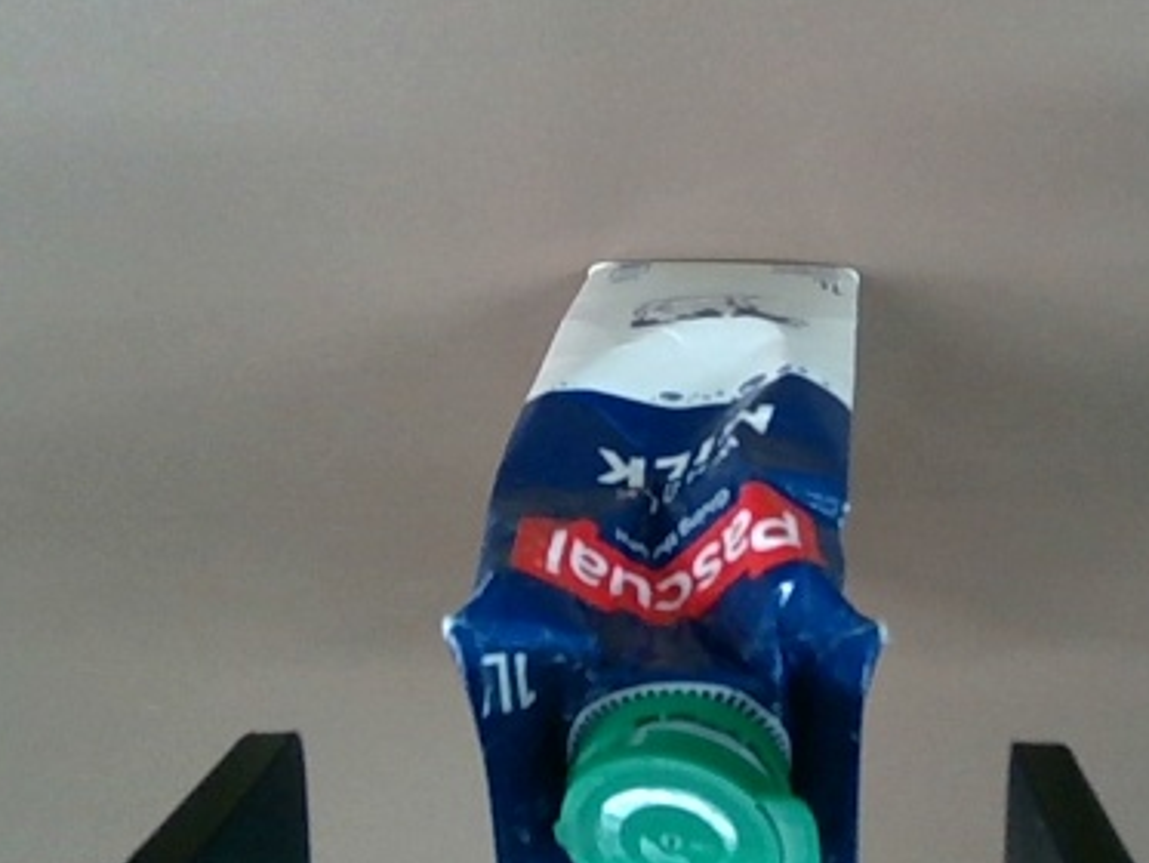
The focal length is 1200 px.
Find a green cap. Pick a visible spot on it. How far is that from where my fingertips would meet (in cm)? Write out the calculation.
Where the fingertips would meet: pixel (668, 772), depth ~ 16.4 cm
Green cap: pixel (688, 827), depth ~ 15.0 cm
Ahead = object depth - fingertip depth = 15.0 - 16.4 = -1.4 cm
Right of the fingertips ~ 0.3 cm
Down from the fingertips ~ 0.2 cm
Distance = sqrt(ahead**2 + right**2 + down**2) = sqrt((-1.4)**2 + 0.3**2 + 0.2**2) = 1.4 cm
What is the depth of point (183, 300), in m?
0.343
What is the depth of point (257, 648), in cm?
37.9
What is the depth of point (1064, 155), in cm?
31.5
